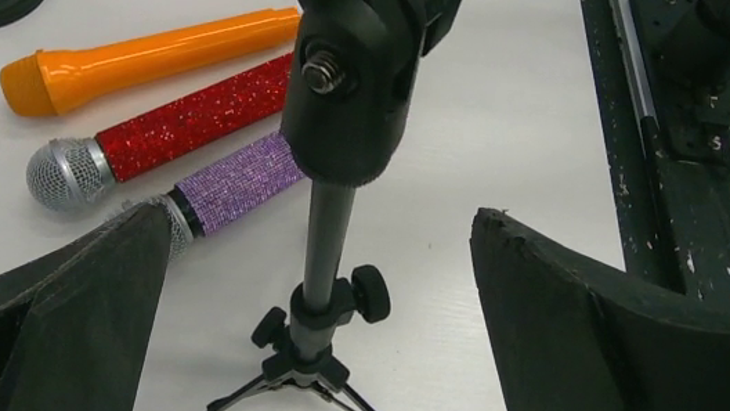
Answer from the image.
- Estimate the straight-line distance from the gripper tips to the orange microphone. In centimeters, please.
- 31.2 cm.
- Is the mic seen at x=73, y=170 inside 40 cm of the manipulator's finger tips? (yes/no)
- Yes.
